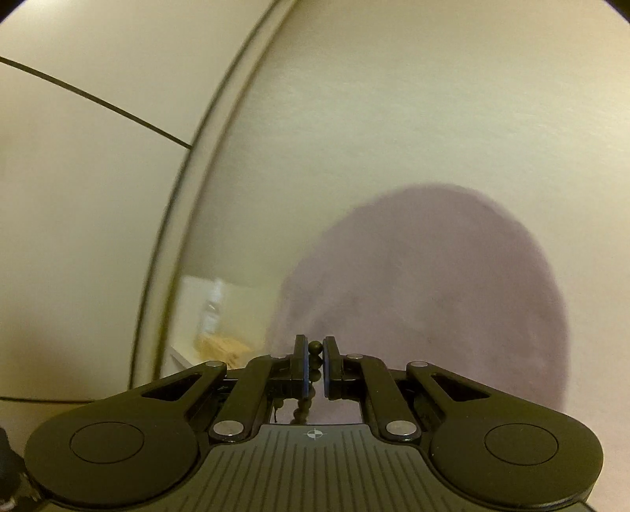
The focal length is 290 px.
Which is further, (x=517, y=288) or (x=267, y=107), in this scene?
(x=267, y=107)

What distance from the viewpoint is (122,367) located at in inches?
21.45

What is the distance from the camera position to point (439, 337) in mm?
294

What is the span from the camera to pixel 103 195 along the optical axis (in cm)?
45.9

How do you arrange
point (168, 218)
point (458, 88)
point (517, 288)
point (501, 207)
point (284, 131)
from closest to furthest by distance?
1. point (517, 288)
2. point (501, 207)
3. point (458, 88)
4. point (284, 131)
5. point (168, 218)

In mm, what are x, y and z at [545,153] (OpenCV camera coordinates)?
(297, -149, 261)

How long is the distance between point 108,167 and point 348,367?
0.593 meters

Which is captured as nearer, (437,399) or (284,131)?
(437,399)

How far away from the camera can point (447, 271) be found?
0.304 m

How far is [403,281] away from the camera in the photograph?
0.331 m

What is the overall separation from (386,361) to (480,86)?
414mm

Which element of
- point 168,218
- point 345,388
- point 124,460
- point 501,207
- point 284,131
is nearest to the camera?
point 124,460

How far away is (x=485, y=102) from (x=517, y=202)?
0.165m

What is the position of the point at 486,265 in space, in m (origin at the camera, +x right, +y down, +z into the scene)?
(0.193, -0.005, 0.282)

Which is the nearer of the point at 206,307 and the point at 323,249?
the point at 323,249

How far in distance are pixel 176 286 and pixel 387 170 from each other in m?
0.469

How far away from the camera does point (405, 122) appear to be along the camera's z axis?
389mm

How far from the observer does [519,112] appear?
28.5 centimetres

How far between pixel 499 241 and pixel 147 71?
2.292 feet

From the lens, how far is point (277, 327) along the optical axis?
414 millimetres

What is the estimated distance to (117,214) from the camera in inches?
19.42

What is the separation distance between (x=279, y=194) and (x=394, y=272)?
0.861 feet

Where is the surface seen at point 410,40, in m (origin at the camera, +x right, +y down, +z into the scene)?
(0.186, -0.428, 0.401)
